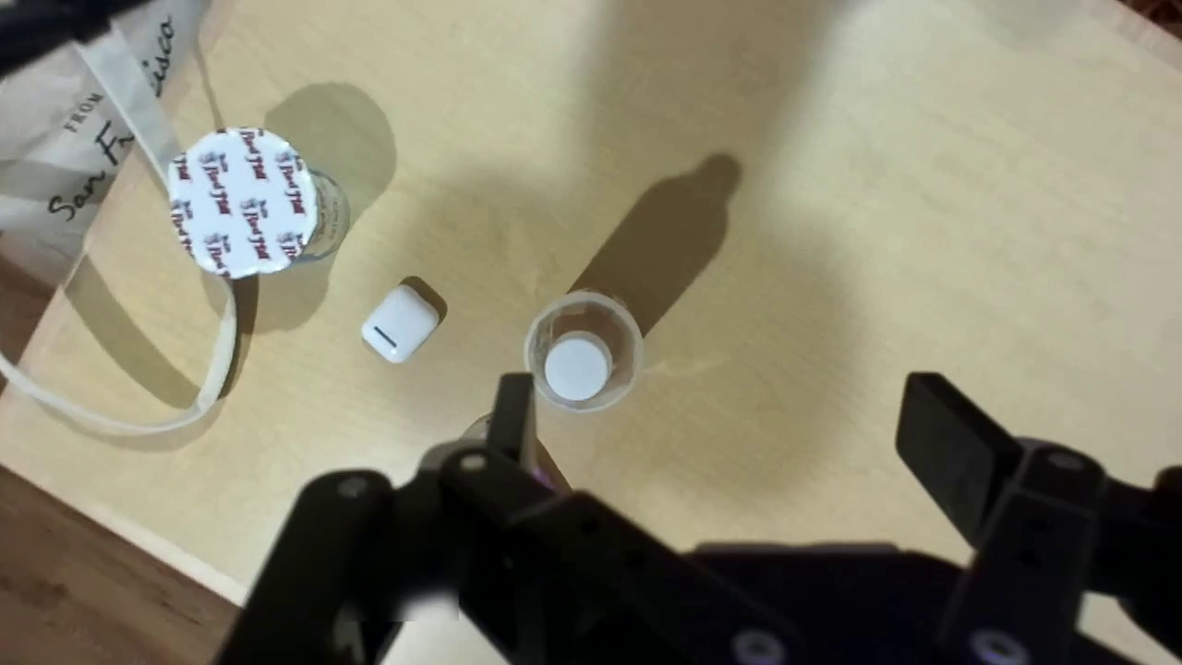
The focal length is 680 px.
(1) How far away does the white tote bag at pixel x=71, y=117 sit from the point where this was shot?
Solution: 52.1 centimeters or so.
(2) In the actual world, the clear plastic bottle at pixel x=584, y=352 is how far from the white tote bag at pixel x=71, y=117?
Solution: Around 47.9 centimeters.
